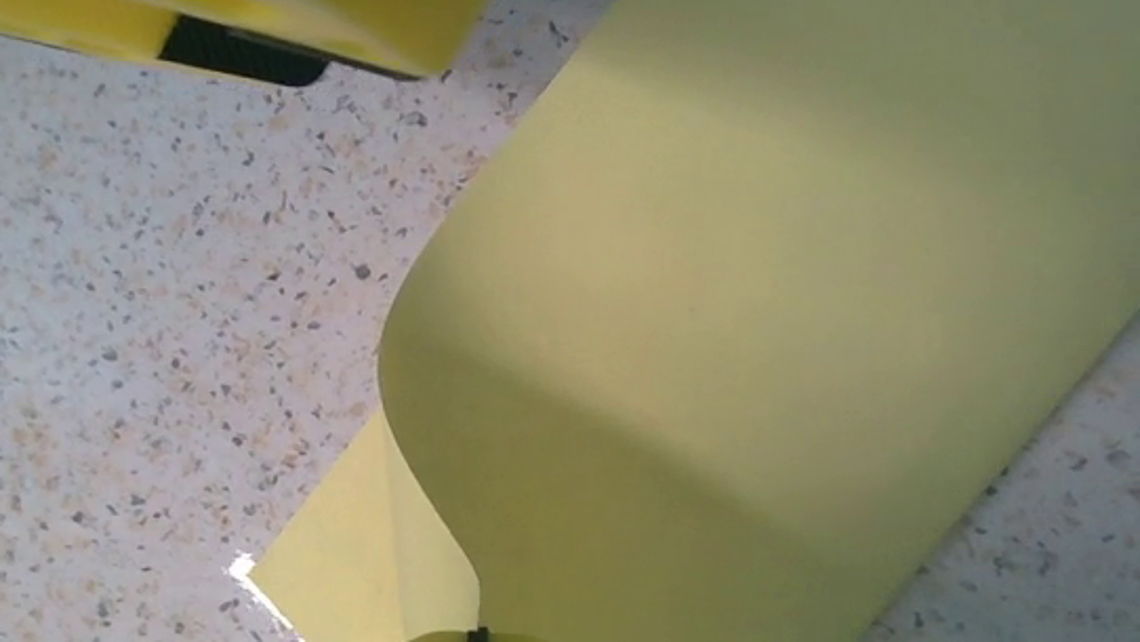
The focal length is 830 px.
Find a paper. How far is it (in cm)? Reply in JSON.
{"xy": [800, 243], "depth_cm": 14.8}
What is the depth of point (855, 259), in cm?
14.4
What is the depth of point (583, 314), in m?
0.160
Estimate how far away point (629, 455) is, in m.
0.151
